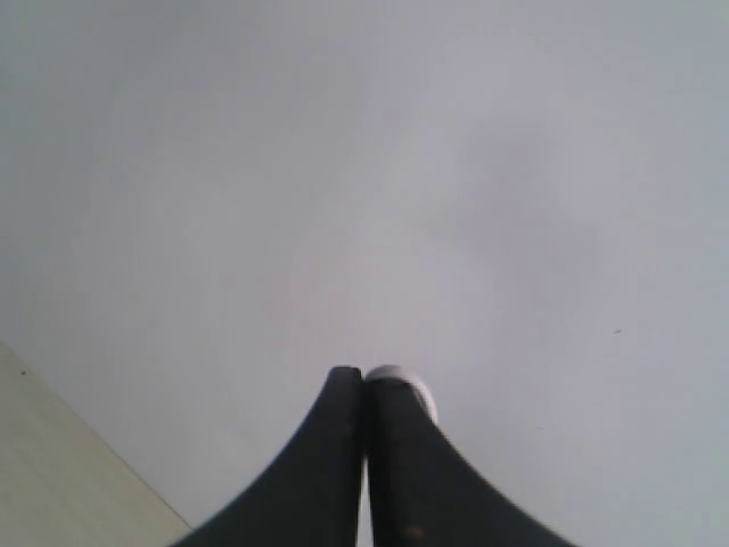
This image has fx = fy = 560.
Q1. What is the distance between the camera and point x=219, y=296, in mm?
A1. 673

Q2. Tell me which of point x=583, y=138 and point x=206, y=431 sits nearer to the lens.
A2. point x=583, y=138

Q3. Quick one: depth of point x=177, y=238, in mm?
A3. 692

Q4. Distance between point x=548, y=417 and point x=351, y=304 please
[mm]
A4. 212

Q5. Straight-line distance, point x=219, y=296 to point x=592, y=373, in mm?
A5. 420

